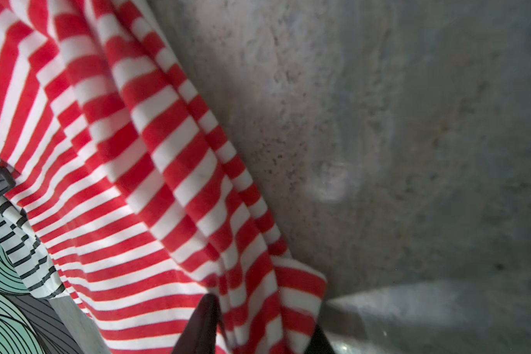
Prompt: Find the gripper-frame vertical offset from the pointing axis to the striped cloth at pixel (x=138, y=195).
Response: up: 0.038 m

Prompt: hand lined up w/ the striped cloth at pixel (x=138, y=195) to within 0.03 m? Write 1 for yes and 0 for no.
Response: 0

